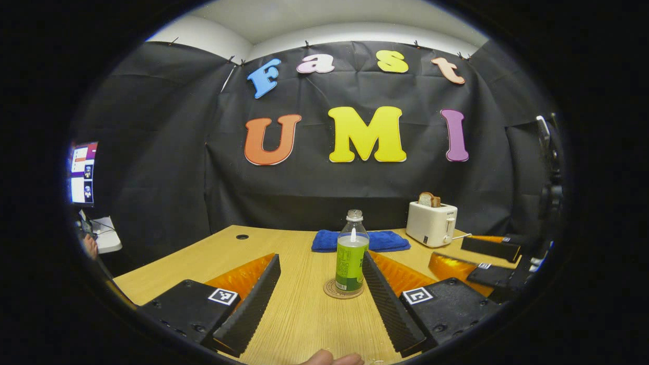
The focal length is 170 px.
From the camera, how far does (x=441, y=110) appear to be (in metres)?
0.612

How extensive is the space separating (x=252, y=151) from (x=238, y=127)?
19.4 centimetres

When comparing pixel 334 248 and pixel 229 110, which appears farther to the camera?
pixel 229 110

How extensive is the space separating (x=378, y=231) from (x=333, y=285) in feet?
1.250

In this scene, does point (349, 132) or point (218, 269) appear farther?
point (349, 132)

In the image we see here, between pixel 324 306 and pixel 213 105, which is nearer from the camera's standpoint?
pixel 324 306

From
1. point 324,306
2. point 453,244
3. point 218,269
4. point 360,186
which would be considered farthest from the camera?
point 360,186

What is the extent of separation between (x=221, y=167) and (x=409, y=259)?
2.987ft

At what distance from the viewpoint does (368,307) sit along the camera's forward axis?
0.209m

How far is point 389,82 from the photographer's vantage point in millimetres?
667

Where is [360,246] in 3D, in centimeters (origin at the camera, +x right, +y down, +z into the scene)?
(6.0, 11.8, 25.3)

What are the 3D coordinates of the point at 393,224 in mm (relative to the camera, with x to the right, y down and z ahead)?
(309, 207, 677)

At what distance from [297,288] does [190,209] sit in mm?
716

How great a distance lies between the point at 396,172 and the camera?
65.8cm

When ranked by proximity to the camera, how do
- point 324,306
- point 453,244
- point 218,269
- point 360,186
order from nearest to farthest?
point 324,306 → point 218,269 → point 453,244 → point 360,186

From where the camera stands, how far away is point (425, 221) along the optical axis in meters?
0.492

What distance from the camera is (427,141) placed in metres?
0.641

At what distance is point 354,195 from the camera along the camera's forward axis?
672 mm

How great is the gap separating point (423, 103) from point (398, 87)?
157mm

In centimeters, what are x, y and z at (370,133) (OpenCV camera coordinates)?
(20.0, -24.0, 67.4)

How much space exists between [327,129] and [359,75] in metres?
0.401

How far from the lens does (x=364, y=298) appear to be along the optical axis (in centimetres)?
23.8

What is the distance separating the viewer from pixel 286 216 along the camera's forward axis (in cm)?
71.8
